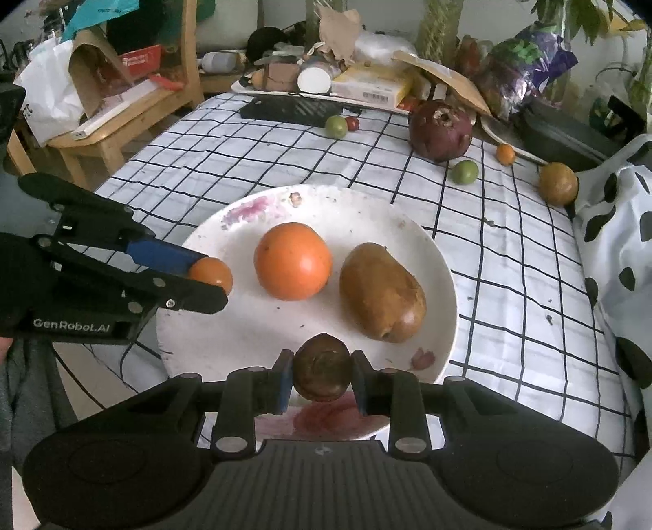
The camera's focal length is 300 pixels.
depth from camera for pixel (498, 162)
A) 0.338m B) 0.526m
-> A
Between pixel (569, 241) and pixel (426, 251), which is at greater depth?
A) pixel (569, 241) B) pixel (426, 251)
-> A
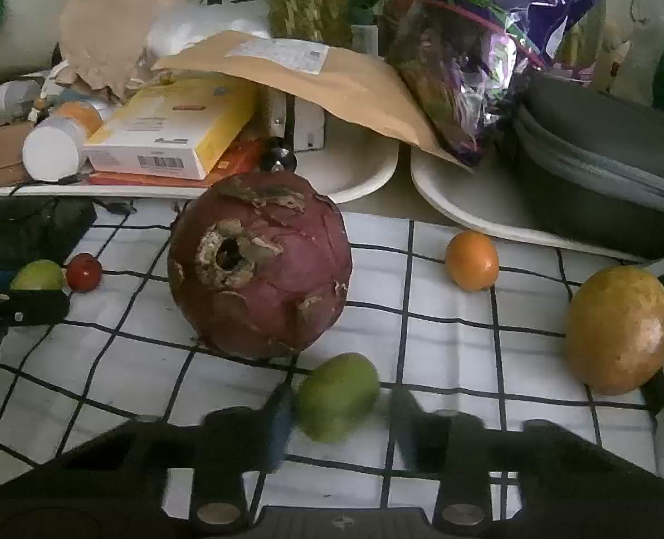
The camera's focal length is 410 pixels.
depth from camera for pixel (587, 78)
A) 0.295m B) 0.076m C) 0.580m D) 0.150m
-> A
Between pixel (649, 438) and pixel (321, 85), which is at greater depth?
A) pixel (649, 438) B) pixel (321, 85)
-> B
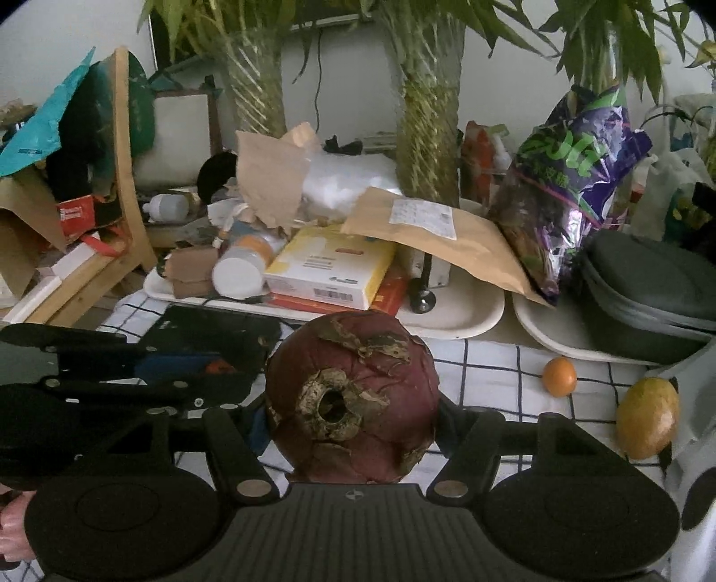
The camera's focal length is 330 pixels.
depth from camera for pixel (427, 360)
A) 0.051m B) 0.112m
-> B
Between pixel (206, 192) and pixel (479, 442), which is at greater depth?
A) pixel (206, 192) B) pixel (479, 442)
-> A
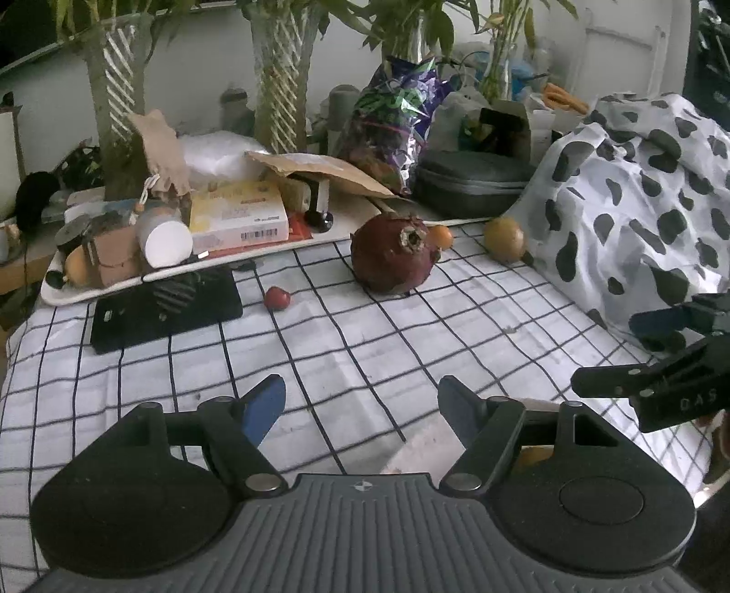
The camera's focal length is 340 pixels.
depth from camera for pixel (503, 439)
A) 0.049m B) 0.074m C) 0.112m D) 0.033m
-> B
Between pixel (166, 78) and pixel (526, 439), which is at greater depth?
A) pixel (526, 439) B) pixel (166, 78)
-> B
